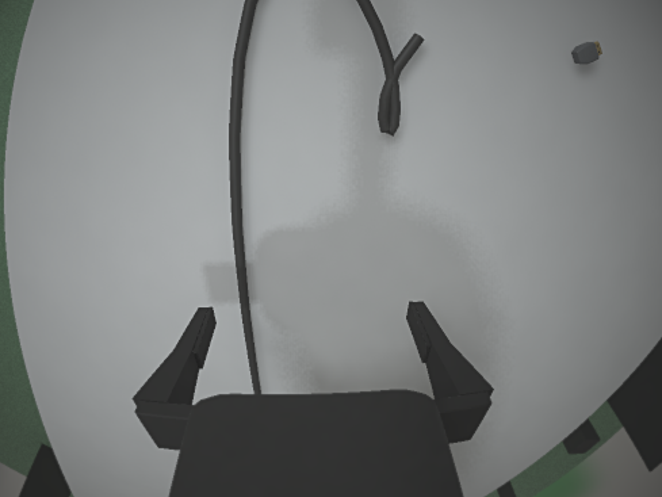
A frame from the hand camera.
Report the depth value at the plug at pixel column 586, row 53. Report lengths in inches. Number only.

5.2

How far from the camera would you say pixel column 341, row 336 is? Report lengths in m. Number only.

0.213

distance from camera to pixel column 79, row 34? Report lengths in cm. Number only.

11.2

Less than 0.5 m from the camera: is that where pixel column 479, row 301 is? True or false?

True.

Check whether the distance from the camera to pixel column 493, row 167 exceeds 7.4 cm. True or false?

True.

